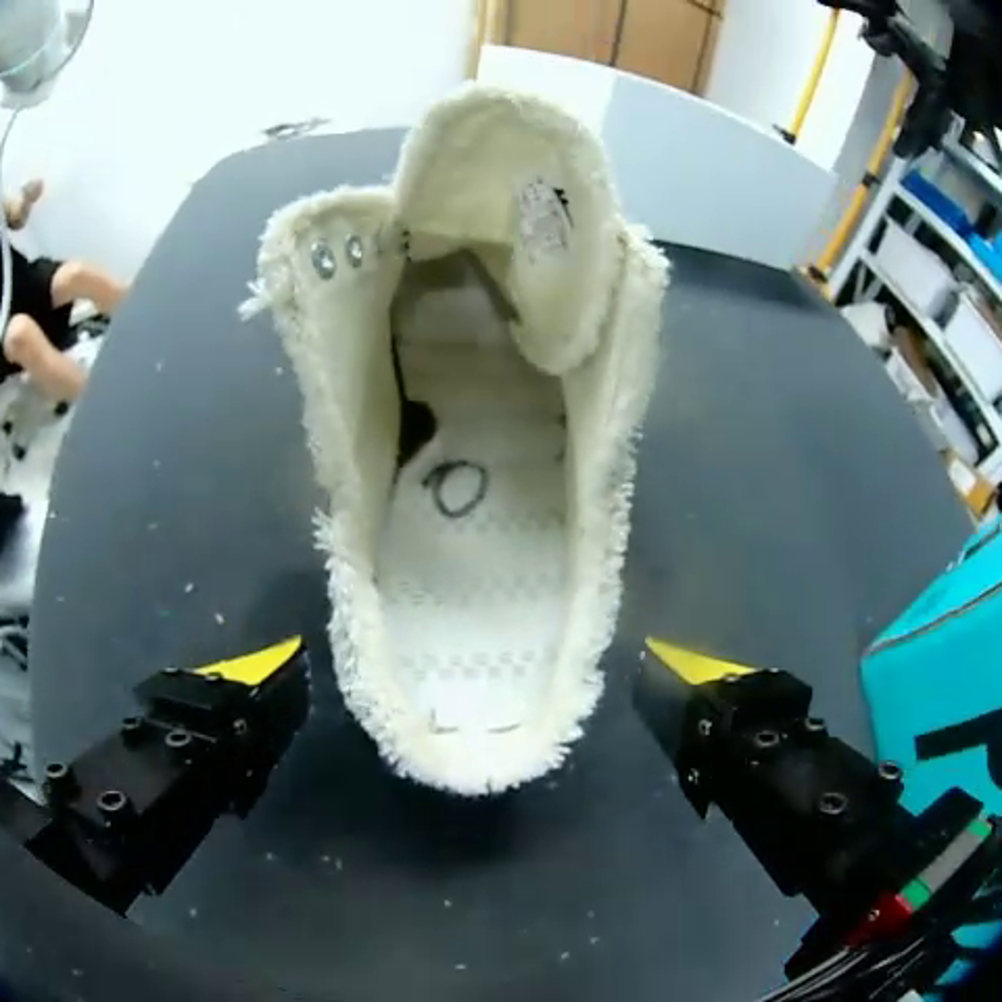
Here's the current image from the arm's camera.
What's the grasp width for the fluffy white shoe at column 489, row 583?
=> Roughly 80mm.
